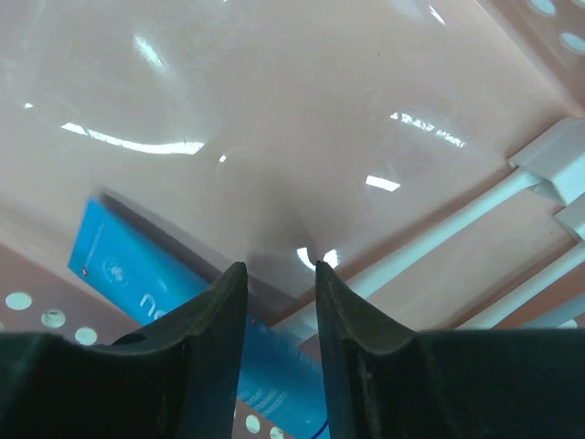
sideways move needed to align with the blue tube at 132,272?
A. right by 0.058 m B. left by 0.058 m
B
